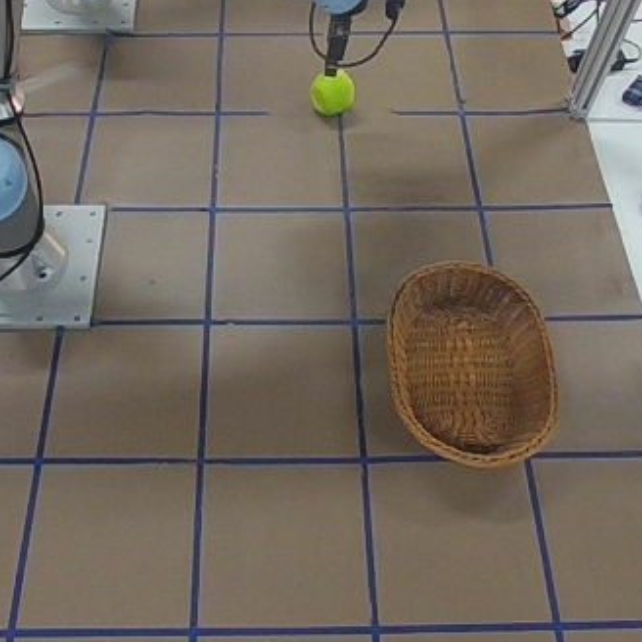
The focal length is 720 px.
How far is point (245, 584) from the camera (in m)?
0.98
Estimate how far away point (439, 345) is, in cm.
113.8
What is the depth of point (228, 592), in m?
0.97
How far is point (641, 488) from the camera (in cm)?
103.4
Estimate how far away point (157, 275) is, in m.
1.23
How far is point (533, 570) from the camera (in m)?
0.98
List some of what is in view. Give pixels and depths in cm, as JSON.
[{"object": "wicker basket", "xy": [484, 394], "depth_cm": 109.6}, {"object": "aluminium frame post", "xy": [580, 104], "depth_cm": 137.5}]
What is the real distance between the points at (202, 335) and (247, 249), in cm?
19.0
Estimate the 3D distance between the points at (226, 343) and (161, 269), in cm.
18.8
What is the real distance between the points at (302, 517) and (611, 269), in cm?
68.4
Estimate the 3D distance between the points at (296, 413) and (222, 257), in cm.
32.3
